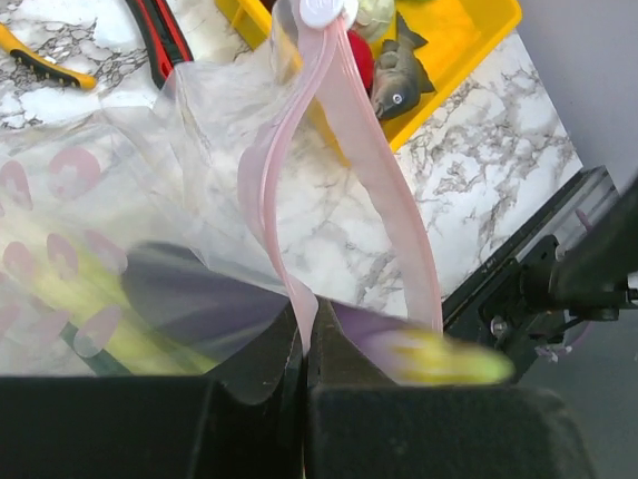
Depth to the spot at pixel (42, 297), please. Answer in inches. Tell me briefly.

The distance from the camera to the spot at pixel (42, 297) is 12.9 in.

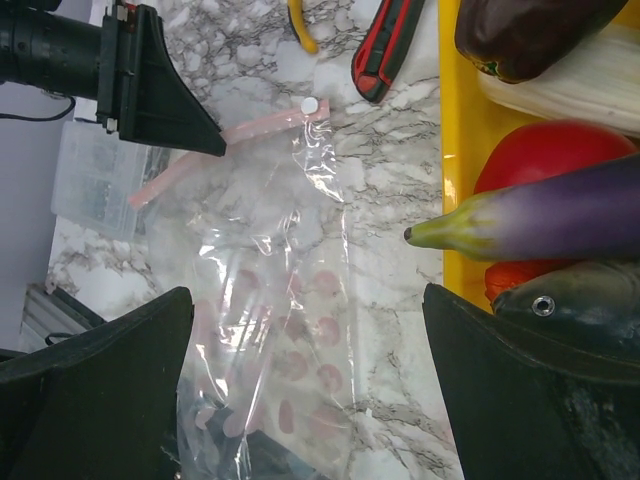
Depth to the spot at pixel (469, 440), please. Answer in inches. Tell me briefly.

The distance from the camera to the spot at pixel (469, 440) is 4.0 in.

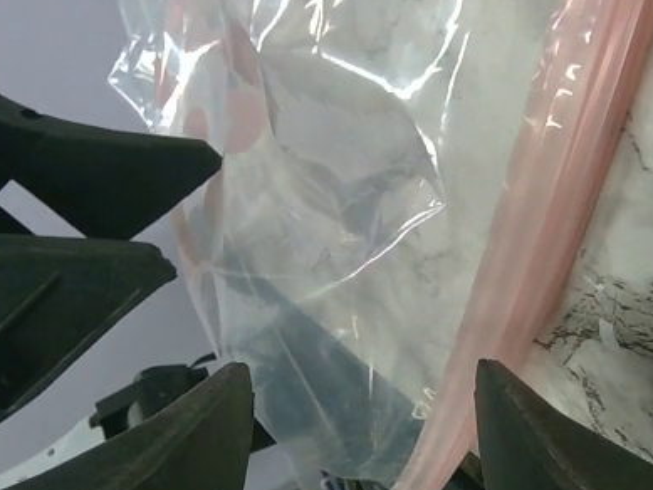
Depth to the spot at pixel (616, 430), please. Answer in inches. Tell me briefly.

The distance from the camera to the spot at pixel (616, 430) is 5.8 in.

